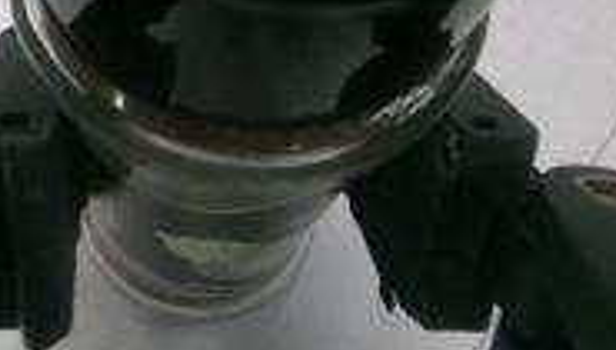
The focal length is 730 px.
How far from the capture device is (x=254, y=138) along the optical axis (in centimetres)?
5.1

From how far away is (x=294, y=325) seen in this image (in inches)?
5.14

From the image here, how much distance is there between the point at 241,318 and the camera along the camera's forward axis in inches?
5.07

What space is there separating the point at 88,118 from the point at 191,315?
0.250 ft

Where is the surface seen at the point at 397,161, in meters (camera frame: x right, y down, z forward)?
(0.008, -0.001, 0.073)

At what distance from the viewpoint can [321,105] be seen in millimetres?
48

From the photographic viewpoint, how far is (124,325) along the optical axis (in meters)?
0.12

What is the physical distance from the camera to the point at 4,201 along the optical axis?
2.25 inches

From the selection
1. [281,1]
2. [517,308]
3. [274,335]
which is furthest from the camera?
[274,335]

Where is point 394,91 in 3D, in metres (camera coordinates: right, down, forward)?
(0.006, -0.006, 0.051)

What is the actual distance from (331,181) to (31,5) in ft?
0.09

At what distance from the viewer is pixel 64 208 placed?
6.1 cm

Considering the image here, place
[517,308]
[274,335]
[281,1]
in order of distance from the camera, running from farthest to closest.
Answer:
[274,335], [517,308], [281,1]

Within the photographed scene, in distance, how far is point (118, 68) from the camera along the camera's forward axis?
4.7 cm

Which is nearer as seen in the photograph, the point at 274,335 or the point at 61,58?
the point at 61,58

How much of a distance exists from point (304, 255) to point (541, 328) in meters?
0.08

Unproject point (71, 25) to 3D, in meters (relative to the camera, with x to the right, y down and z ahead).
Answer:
(-0.016, -0.010, 0.046)

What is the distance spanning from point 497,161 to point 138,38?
3.4 centimetres

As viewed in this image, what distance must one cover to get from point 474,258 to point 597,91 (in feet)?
0.35

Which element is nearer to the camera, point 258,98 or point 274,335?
point 258,98

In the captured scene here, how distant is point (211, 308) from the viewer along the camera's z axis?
0.11 m
